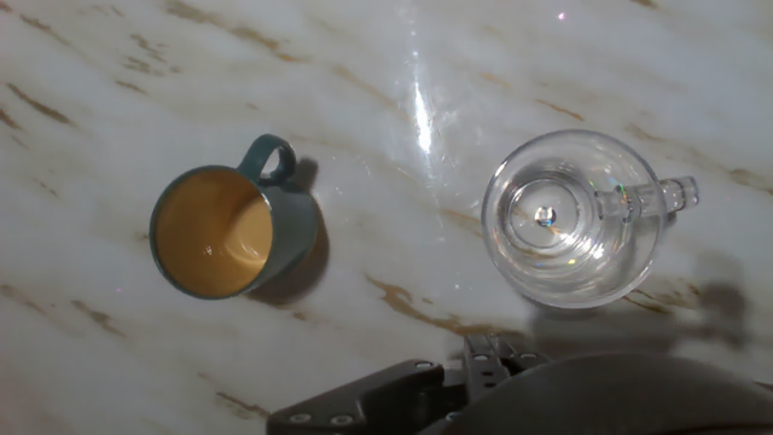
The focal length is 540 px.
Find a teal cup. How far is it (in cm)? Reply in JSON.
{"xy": [234, 219], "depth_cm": 44.0}
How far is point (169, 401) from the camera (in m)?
0.460
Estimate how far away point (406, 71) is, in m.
0.422
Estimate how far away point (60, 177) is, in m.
0.467
